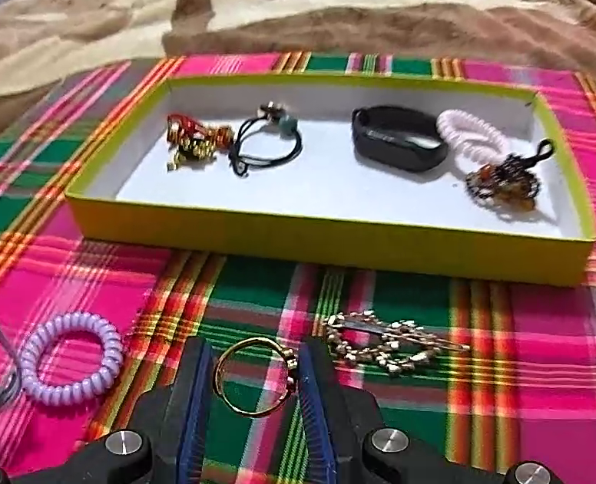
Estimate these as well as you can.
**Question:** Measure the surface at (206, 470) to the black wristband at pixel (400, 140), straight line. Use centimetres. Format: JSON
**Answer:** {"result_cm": 20.7}

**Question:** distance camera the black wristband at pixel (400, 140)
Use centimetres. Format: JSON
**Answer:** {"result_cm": 27.3}

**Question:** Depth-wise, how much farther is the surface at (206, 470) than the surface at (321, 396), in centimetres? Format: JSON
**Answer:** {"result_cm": 7.3}

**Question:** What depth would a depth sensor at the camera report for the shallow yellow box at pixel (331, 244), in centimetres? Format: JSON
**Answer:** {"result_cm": 22.3}

